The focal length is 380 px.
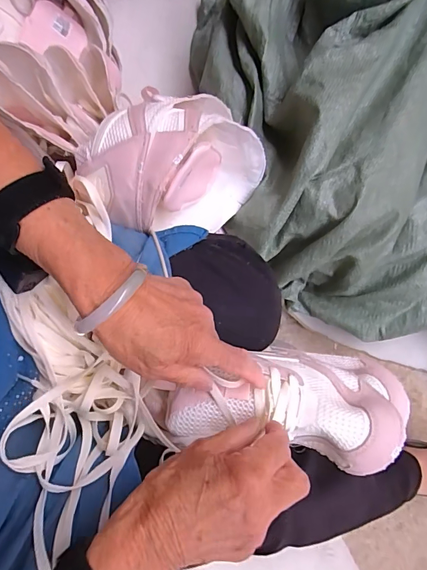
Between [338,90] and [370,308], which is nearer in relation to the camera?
[338,90]

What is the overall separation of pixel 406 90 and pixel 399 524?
694 millimetres

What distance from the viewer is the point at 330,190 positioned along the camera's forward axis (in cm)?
51.5

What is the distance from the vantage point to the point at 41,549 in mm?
280

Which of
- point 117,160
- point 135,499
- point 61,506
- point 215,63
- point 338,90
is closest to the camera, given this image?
point 135,499

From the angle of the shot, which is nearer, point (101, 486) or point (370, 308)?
point (101, 486)

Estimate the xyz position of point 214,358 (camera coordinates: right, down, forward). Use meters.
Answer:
(0.000, 0.053, 0.278)

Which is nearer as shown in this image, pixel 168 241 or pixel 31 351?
pixel 31 351

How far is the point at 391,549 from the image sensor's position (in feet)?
2.178

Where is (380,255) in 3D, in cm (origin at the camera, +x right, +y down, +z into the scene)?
(23.3, -4.2, 55.3)

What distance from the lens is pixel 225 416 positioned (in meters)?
0.323

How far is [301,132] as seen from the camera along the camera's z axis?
21.62 inches

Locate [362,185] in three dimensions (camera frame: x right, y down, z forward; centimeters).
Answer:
(18.9, -12.7, 49.8)

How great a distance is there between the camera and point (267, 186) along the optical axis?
55.2 cm

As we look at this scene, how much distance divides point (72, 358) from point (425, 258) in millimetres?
505

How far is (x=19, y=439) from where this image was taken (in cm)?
29.6

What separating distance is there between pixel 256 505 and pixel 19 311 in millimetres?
226

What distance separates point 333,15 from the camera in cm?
64.9

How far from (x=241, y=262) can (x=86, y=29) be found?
0.478 meters

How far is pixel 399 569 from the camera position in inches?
26.05

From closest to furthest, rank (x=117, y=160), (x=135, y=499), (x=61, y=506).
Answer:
(x=135, y=499)
(x=61, y=506)
(x=117, y=160)

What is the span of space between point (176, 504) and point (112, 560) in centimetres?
4.5

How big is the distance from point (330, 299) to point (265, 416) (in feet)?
1.235
